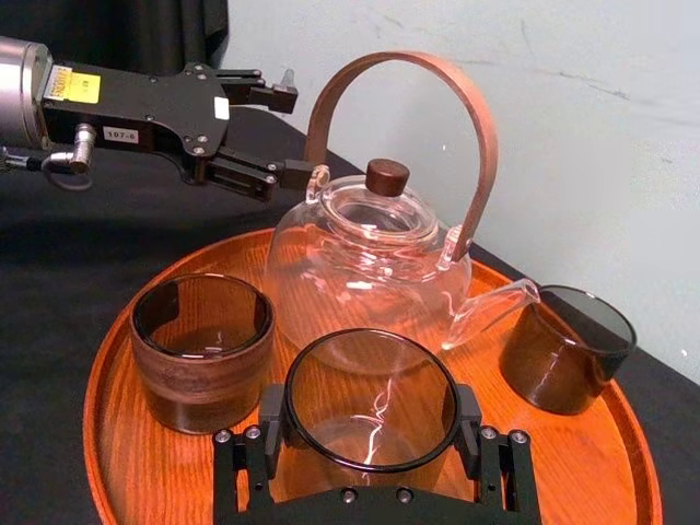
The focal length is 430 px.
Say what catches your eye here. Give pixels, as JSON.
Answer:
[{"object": "glass", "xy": [372, 406]}]

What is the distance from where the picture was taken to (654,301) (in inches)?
14.13

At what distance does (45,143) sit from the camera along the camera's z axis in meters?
0.242

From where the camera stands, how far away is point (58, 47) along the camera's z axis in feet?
2.569

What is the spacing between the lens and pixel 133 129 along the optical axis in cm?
24.7

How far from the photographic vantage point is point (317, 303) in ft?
0.850

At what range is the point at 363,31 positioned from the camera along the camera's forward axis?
0.560 metres

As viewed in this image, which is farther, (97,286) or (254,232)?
(254,232)

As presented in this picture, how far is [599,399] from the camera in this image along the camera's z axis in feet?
0.973

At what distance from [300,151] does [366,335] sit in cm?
50.2

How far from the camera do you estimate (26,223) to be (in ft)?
1.201

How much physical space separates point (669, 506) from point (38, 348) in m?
0.382

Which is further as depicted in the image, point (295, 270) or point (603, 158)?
point (603, 158)

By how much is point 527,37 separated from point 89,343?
1.437 ft

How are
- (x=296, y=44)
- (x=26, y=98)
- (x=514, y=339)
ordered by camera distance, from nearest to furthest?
(x=26, y=98) < (x=514, y=339) < (x=296, y=44)

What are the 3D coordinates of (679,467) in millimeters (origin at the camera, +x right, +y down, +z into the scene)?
(204, 124, 267)

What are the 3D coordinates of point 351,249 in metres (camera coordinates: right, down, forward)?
(0.000, -0.012, 0.257)

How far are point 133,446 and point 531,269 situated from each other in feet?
1.260
